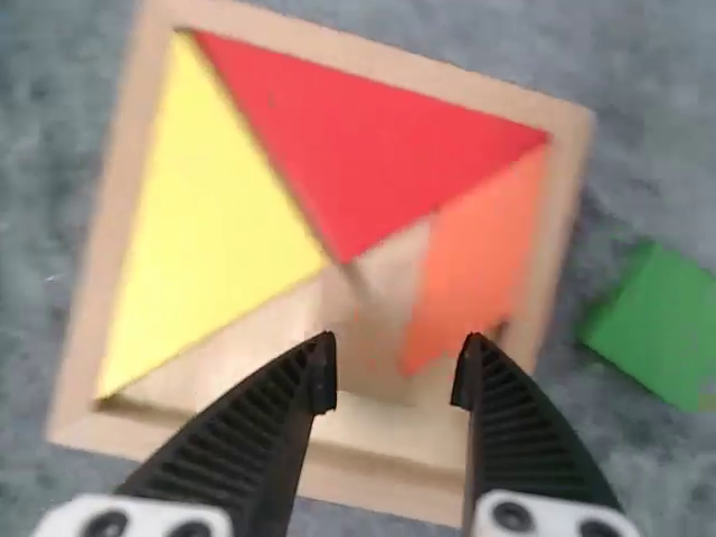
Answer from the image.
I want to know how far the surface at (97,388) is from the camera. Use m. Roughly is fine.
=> 0.13 m.
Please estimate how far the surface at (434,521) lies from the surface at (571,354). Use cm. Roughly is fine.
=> 6 cm.
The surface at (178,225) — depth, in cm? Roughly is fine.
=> 13 cm.
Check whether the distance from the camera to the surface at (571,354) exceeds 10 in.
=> No.
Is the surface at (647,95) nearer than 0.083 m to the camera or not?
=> No.
